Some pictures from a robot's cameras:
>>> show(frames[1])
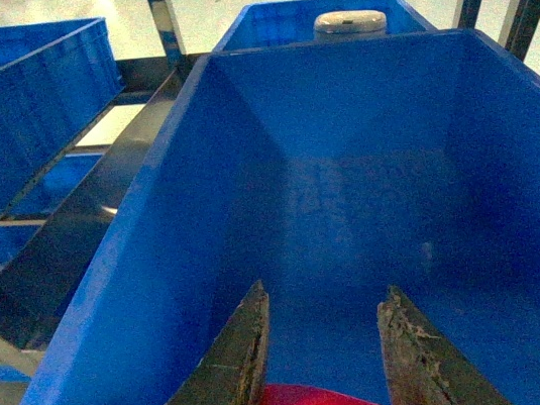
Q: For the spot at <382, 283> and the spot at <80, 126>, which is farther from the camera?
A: That's the spot at <80, 126>.
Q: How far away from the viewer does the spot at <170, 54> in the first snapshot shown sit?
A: The depth is 37.6 inches.
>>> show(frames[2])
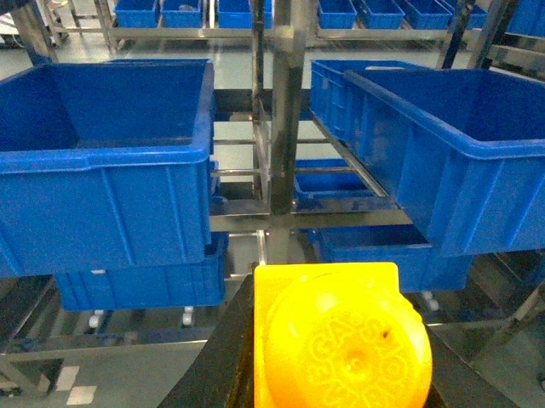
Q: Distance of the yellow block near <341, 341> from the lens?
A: About 2.4 inches.
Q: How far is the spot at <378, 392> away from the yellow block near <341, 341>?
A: I'd say 0.4 inches.
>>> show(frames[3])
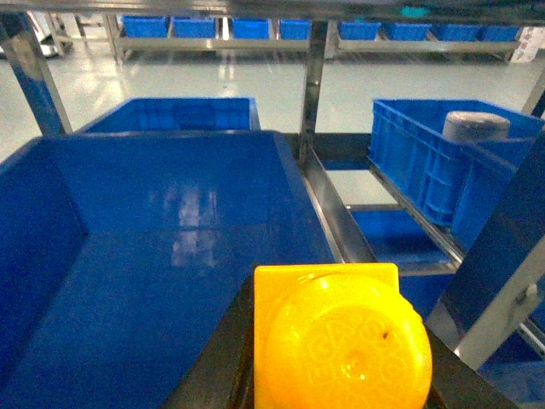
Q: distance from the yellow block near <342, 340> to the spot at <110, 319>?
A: ~17.7 inches
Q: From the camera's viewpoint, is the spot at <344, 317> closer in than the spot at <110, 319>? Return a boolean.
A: True
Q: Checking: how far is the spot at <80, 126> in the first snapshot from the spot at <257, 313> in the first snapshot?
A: Roughly 34.4 inches.
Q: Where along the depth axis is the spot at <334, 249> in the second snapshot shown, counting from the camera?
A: That's 35.3 inches.
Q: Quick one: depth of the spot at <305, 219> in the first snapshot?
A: 20.1 inches, roughly.
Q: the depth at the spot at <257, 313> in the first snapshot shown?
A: Estimated at 3.3 inches.
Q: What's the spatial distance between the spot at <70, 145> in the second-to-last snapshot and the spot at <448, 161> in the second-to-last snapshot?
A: roughly 29.9 inches
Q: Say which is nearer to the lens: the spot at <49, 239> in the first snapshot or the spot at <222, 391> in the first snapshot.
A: The spot at <222, 391> in the first snapshot, by the look of it.
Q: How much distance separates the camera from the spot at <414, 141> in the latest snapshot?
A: Approximately 28.9 inches.
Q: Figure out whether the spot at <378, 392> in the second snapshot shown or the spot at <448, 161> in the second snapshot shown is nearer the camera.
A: The spot at <378, 392> in the second snapshot shown, by the look of it.
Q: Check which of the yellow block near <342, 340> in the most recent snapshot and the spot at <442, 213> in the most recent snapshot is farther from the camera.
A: The spot at <442, 213> in the most recent snapshot, by depth.
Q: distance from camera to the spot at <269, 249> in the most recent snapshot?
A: It's about 21.6 inches away.
